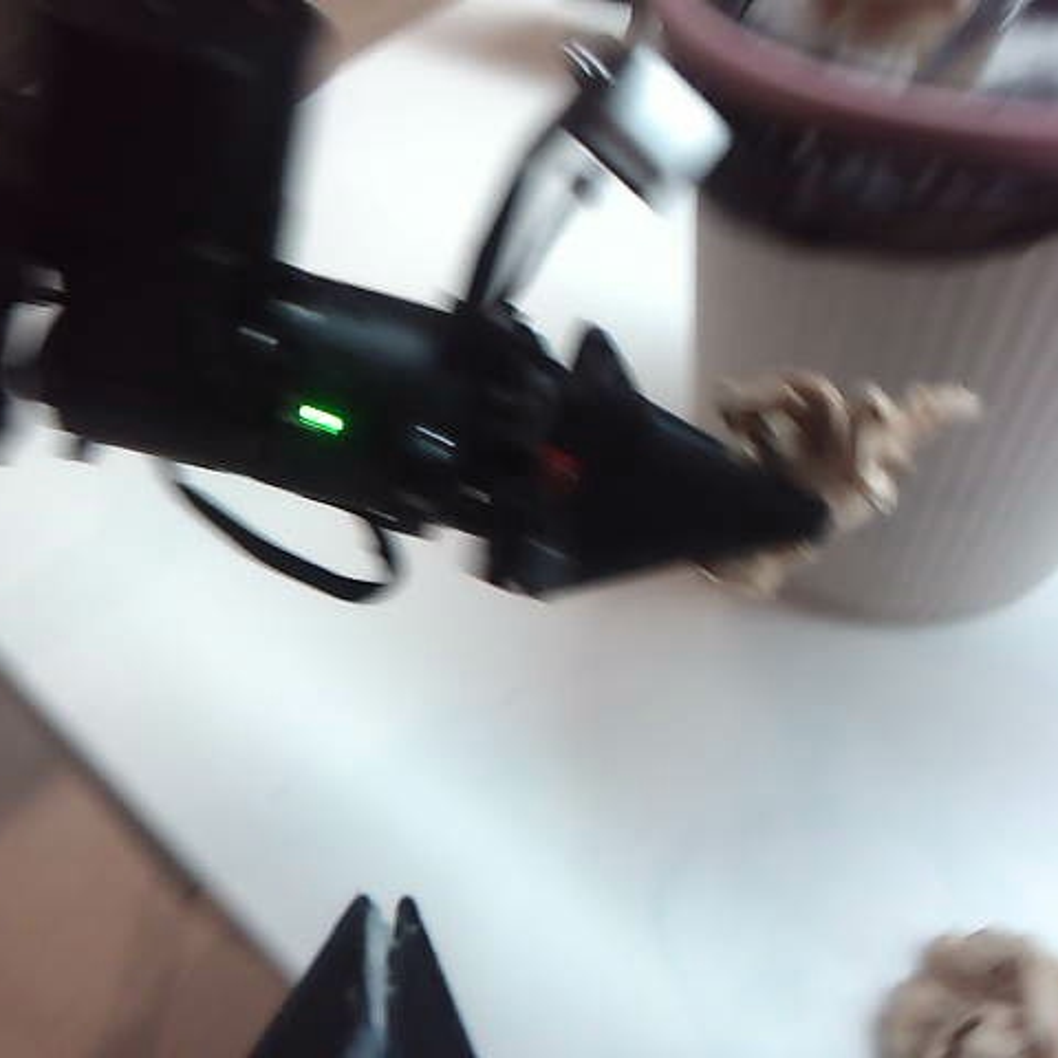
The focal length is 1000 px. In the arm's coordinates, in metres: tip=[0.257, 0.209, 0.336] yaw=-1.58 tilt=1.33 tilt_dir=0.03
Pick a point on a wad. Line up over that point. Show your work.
Wad: at (1010, 1006)
Going straight down, the gripper lands: below the picture
Gap right in the picture ≈ 0.152 m
Gap up in the picture ≈ 0.085 m
Picture right, in the arm's axes = (cos(yaw), sin(yaw)) = (cos(-1.58), sin(-1.58)) = (-0.009, -1.000)
Picture up, in the arm's axes = (-sin(yaw), cos(yaw)) = (1.000, -0.009)
Move = gap right × picture right + gap up × picture up = 0.152 × (-0.009, -1.000) + 0.085 × (1.000, -0.009) = (0.084, -0.153) m
Target = tip + move = (0.257, 0.209) + (0.084, -0.153) = (0.341, 0.056) m
Length of the move = √(0.084² + (-0.153)²) = 0.175 m
Lined up already (within 0.02 m)? 0.175 ≥ 0.02, so no
